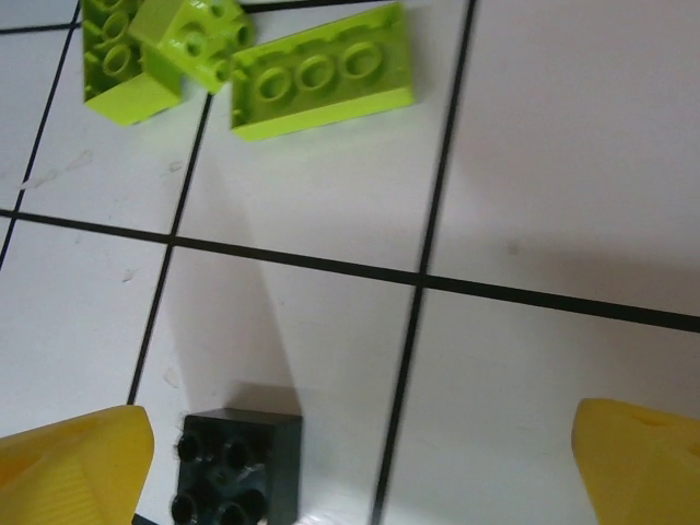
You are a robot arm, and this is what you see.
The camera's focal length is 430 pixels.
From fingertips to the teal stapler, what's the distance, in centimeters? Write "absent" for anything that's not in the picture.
absent
